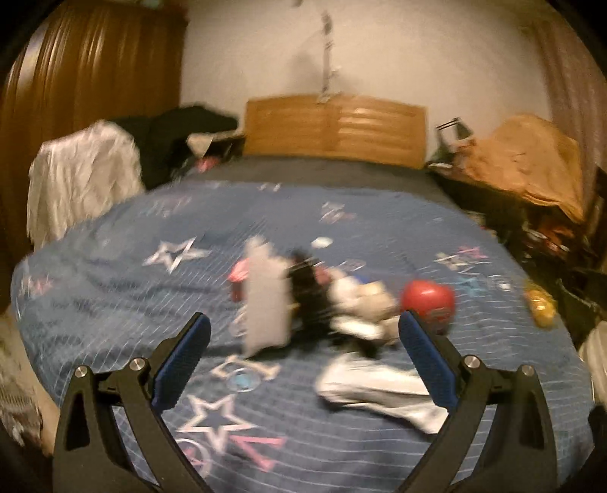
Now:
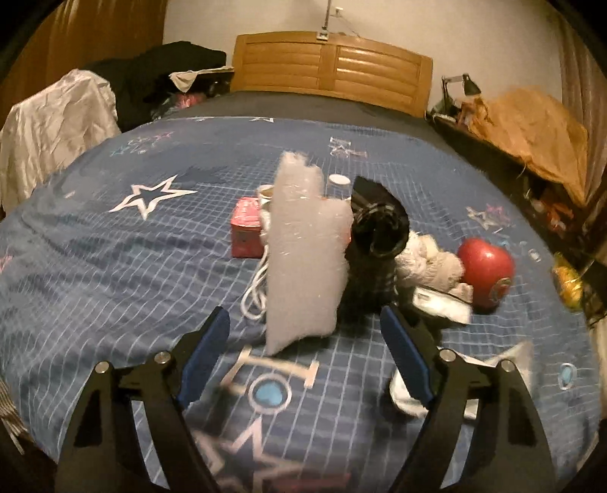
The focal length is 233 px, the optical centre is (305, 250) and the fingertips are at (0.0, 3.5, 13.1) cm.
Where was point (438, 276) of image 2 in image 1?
[371, 310]
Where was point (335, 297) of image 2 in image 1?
[283, 320]
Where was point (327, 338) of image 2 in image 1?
[285, 349]
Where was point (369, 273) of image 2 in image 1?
[309, 307]
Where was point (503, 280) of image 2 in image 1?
[436, 310]
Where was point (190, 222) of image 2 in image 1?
[205, 275]
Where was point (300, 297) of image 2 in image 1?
[261, 318]
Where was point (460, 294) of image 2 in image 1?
[392, 322]
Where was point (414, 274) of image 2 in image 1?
[347, 308]
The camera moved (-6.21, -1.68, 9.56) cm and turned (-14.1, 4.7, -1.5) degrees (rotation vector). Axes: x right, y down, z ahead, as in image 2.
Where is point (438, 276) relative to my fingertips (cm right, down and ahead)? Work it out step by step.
Same point in image 1: (371, 310)
Lens distortion: too large to triangulate
Depth by eye ≈ 17.7 cm
Right of the camera ≈ 11.5 cm
Down from the camera ≈ 2.3 cm
From the fingertips = (right, down, depth) − fingertips = (11.5, 2.3, 17.7) − (0.0, 3.5, 13.1) = (11.5, -1.2, 4.6) cm
Would the fingertips close on that exact spot? no
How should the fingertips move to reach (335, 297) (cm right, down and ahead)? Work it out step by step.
Same point in image 1: (283, 320)
Lens distortion: small
Corrected for the turn = (283, 320) rotated by (14.1, -4.7, 1.5) degrees = (264, 260)
Parallax in x = 264 − 335 = -71 px
Pixels from centre = 264 − 305 = -41 px
Depth = (focal length × move right − pixels from centre × move ahead) / parallax = (233 × (-6.21) − (-41) × 9.56) / (-71) = (-1446.93 − (-391.96)) / (-71) = -1054.97 / (-71) = 14.9 cm
Right of the camera = (x − centre x) × depth / focal length = (335 − 305) × 14.9 / 233 = 1.9 cm
Down from the camera = (y − centre y) × depth / focal length = (297 − 250) × 14.9 / 233 = 3.0 cm
From the fingertips = (right, down, depth) − fingertips = (1.9, 3.0, 14.9) − (0.0, 3.5, 13.1) = (1.9, -0.5, 1.8) cm
Would the fingertips close on that exact spot? no
